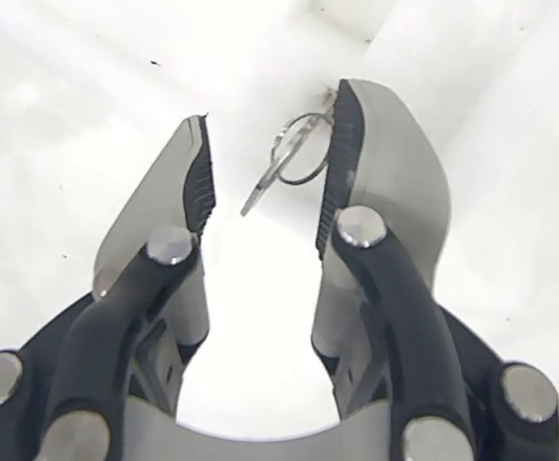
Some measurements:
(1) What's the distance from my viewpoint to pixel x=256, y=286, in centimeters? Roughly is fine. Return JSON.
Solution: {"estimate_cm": 24}
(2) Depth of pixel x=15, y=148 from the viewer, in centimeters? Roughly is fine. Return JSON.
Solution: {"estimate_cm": 26}
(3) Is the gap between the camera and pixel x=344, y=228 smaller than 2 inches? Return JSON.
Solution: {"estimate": false}
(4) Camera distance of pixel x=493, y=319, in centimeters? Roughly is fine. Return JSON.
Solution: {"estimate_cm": 20}
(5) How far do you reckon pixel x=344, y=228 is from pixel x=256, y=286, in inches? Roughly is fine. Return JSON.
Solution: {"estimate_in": 6}
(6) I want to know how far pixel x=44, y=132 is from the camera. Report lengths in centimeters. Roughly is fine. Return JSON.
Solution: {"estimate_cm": 24}
